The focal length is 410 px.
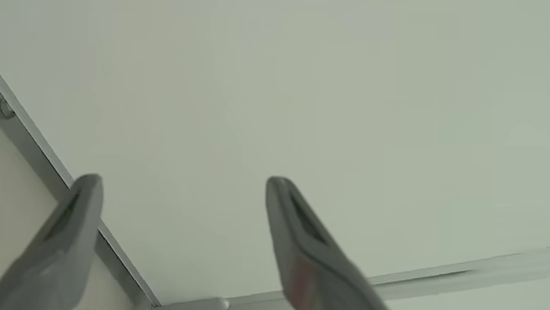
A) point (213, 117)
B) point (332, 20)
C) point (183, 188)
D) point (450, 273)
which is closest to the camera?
point (332, 20)

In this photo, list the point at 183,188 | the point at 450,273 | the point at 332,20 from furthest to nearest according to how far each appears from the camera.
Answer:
the point at 450,273 → the point at 183,188 → the point at 332,20

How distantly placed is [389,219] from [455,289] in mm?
242

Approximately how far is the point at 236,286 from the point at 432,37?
1.938 feet

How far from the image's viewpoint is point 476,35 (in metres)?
0.583

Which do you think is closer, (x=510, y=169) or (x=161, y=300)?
(x=510, y=169)

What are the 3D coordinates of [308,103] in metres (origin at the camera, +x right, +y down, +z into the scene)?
(0.046, -0.076, 0.631)

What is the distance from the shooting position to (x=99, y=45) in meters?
0.548

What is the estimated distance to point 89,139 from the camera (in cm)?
63.5

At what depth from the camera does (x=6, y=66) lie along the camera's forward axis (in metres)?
0.548

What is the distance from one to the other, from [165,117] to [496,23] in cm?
44.8

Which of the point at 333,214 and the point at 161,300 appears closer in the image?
the point at 333,214

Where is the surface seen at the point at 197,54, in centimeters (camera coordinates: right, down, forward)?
(-10.7, -14.1, 57.0)

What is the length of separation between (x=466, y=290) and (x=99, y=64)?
2.640 feet

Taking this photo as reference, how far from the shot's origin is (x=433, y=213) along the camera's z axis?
77.7cm

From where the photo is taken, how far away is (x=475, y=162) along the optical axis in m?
0.712

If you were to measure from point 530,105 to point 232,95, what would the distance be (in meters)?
0.407

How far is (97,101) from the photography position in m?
0.598

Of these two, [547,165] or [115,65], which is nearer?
[115,65]

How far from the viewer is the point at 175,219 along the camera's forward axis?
2.479 feet

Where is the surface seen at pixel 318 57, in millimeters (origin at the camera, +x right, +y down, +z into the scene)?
(57, -132, 588)

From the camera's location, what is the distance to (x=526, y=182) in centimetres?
73.9
